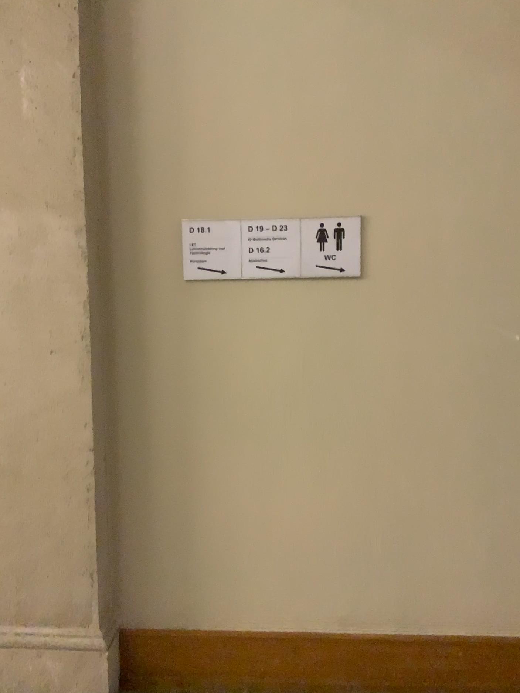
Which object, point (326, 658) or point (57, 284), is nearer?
point (57, 284)

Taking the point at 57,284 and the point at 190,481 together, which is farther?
the point at 190,481

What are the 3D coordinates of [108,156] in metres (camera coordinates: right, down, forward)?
(-0.54, -0.68, 2.09)

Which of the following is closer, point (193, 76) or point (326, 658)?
point (193, 76)

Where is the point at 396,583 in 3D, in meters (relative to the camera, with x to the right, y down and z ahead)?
(0.50, 0.87, 2.18)

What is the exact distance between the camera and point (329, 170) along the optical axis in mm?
2050

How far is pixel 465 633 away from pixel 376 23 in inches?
86.2

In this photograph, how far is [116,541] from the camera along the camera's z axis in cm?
224

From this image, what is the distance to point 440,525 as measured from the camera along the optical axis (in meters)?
2.15

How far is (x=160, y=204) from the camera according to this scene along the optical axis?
2.10m

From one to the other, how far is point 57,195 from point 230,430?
1019 mm

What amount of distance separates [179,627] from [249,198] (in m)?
1.63

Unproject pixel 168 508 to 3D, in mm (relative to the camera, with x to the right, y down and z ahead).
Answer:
(-341, 608, 2214)

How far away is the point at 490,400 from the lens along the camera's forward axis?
209 centimetres

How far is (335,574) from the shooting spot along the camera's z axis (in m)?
2.19

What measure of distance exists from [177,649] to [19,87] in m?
2.09

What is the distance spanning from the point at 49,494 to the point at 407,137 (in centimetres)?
177

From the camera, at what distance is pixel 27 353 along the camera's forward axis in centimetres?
205

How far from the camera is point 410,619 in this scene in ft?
7.18

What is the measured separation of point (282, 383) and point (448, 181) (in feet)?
3.00

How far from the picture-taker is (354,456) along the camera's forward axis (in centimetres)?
215
